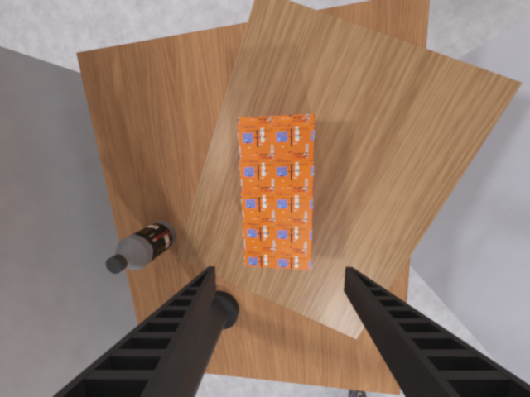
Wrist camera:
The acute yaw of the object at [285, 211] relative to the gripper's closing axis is 88 deg.
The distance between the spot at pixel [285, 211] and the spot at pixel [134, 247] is 27.6 cm.
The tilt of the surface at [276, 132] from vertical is 90 deg.
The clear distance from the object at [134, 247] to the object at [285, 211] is 17.9 cm.
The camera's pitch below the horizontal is 74 deg.
